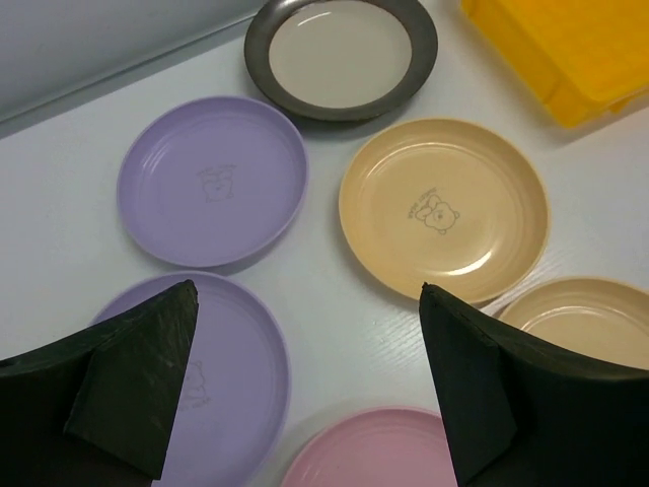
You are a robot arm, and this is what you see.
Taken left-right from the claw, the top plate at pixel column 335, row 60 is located 2 cm to the right.
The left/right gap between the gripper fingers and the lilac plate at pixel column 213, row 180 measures 11 cm to the left.
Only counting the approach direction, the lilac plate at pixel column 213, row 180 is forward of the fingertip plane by 24 cm.
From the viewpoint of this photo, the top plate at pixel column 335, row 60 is 48 cm away.
